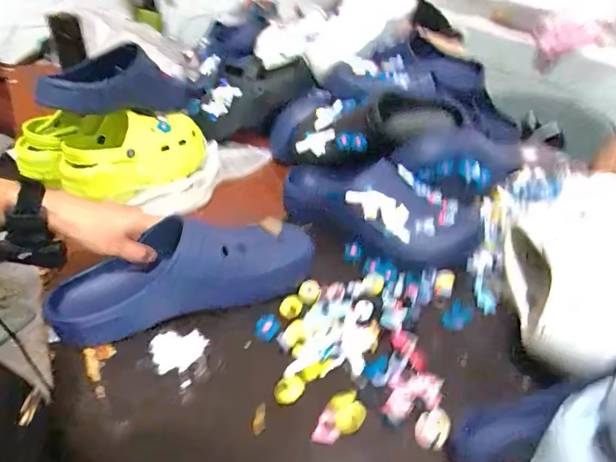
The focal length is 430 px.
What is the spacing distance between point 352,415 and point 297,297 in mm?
163

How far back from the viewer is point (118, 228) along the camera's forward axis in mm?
482

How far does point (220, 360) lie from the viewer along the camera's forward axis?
1.494 feet

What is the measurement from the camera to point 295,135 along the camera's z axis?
813 millimetres

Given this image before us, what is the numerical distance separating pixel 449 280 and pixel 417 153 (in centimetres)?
21.3

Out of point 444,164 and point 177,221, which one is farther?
point 444,164

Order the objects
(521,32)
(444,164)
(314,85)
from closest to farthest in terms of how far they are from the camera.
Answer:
(444,164)
(314,85)
(521,32)

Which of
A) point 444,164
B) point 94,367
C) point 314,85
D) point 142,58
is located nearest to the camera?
point 94,367

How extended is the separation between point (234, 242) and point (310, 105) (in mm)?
394

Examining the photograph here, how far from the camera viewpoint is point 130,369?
1.467 feet

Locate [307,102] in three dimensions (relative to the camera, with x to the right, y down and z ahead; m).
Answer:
(-0.002, -0.239, 0.797)

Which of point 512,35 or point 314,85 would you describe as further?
point 512,35

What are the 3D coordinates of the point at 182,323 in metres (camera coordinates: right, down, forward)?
(-0.144, 0.106, 0.490)

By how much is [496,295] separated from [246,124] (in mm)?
555

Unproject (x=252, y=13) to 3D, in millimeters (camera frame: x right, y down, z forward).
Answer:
(-292, -1152, 2268)

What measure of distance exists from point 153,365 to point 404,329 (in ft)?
0.922

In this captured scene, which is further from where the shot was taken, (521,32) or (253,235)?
(521,32)

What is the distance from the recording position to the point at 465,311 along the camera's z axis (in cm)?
52.9

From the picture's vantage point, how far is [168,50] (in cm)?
112.9

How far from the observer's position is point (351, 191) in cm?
59.4

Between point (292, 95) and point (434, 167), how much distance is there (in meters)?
0.314

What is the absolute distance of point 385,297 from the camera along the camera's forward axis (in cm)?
53.1

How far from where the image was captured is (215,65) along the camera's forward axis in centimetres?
105.4
